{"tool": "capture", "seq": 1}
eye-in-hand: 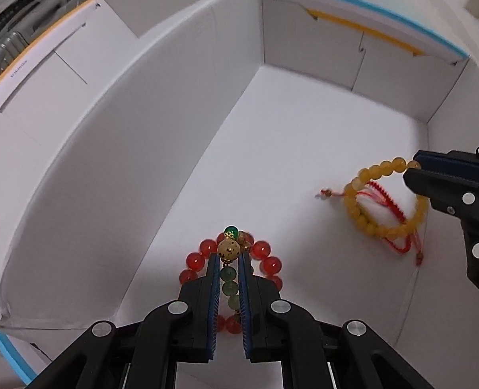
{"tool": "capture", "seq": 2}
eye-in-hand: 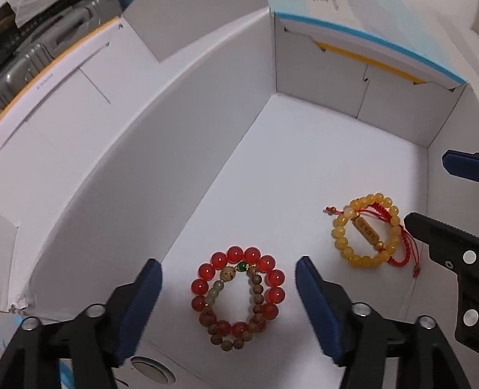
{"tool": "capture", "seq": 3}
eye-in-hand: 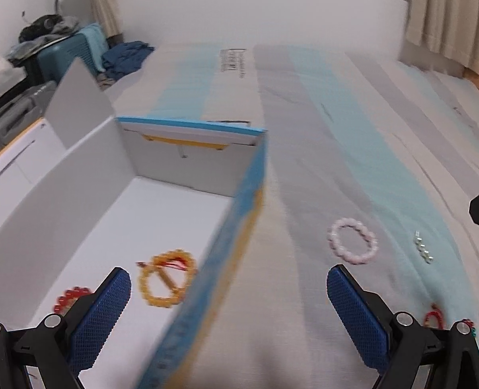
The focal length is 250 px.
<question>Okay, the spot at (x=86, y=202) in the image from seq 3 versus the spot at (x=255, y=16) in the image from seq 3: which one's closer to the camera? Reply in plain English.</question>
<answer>The spot at (x=86, y=202) in the image from seq 3, I think.</answer>
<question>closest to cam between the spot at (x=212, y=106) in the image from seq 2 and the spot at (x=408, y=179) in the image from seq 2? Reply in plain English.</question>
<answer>The spot at (x=212, y=106) in the image from seq 2 is nearer the lens.</answer>
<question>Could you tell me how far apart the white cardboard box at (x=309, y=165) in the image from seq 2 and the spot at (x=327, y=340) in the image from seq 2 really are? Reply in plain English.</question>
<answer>I'd say 19.7 centimetres.</answer>
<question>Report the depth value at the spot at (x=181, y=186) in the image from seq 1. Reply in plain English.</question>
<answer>I'd estimate 20.5 centimetres.</answer>
